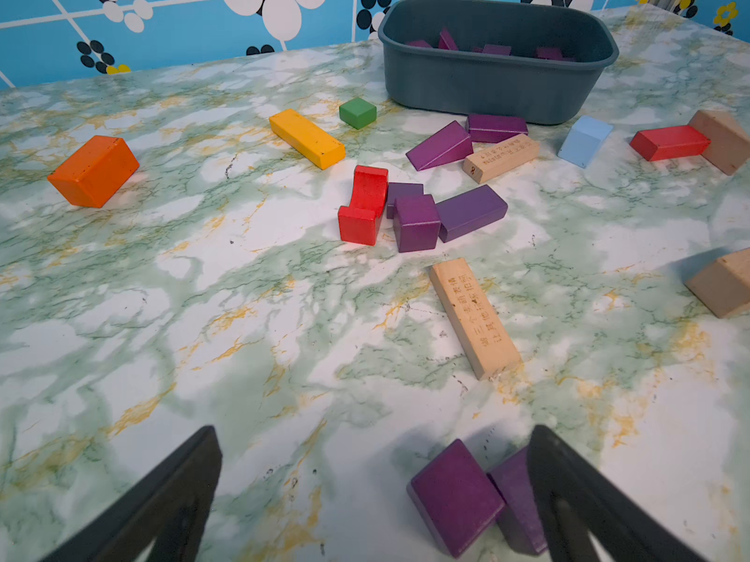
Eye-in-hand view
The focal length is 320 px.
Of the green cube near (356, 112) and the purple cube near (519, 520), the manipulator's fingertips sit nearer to the purple cube.
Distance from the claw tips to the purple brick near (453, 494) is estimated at 7 cm.
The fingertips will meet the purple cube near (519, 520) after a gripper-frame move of 6 cm to the right, 6 cm down and 1 cm forward.
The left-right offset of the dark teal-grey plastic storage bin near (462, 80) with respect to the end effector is 10 cm to the right.
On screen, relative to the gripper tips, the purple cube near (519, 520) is lower.
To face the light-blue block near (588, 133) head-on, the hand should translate 20 cm to the right and 6 cm up.
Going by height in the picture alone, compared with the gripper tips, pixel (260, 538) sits lower.
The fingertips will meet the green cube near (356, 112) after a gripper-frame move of 1 cm to the left, 7 cm up and 31 cm forward.
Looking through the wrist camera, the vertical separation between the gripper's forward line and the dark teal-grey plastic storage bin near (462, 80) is 10 cm up.
